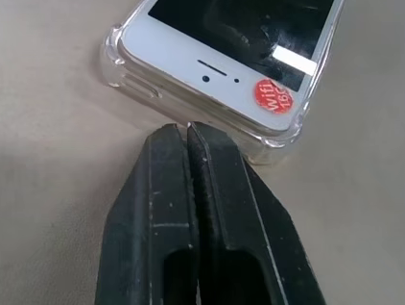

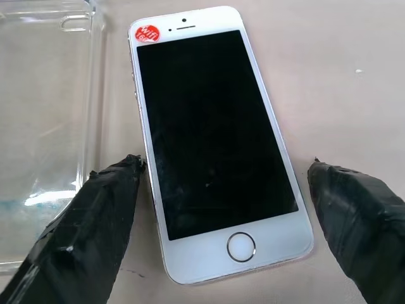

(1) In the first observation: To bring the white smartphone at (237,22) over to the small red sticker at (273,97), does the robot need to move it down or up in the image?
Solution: down
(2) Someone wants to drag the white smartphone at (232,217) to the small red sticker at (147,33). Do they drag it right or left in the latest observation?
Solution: left
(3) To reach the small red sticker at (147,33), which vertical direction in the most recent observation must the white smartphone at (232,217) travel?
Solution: up
